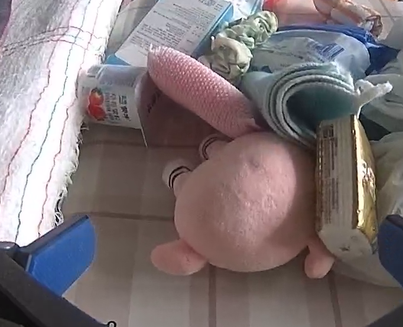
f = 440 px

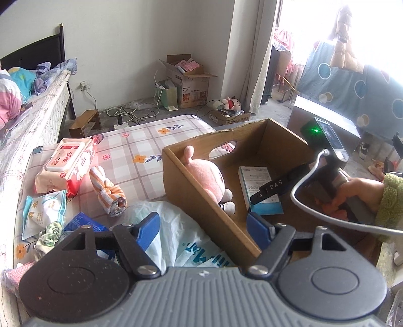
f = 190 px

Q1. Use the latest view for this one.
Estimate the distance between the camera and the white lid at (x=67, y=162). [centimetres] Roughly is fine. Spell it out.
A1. thirty-four centimetres

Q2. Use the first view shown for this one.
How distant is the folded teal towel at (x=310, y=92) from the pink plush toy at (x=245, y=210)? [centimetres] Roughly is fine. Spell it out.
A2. eight centimetres

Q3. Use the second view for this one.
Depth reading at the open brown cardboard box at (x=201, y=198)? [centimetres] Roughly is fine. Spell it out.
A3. twenty-four centimetres

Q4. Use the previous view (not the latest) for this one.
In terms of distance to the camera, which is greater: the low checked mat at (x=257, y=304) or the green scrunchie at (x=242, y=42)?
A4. the green scrunchie

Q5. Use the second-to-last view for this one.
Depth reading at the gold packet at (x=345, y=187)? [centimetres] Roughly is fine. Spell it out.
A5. twenty-three centimetres

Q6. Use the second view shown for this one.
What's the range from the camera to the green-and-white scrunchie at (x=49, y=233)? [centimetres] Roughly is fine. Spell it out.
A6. twenty-one centimetres

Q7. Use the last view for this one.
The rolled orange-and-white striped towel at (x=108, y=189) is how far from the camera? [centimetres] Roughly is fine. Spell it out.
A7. thirty-two centimetres

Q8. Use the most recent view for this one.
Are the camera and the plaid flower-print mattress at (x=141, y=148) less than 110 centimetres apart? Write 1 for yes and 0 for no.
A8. 1

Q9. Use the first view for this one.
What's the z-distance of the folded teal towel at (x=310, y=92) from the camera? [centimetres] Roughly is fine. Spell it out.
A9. twenty-five centimetres

